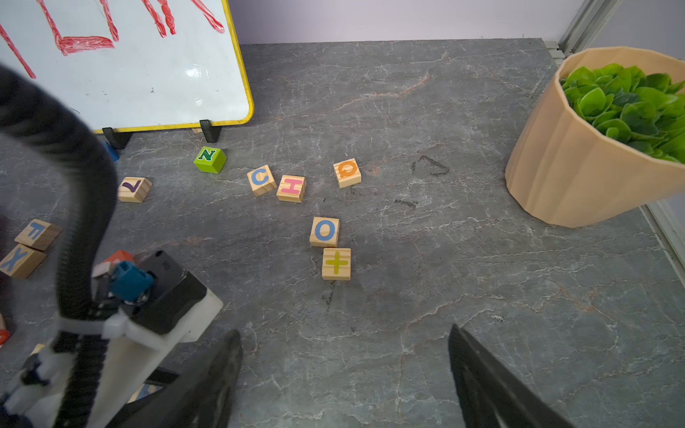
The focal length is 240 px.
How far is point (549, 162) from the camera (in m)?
0.221
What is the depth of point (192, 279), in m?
0.139
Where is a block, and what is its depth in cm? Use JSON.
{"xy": [324, 226], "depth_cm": 27.8}
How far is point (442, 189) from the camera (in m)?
0.309
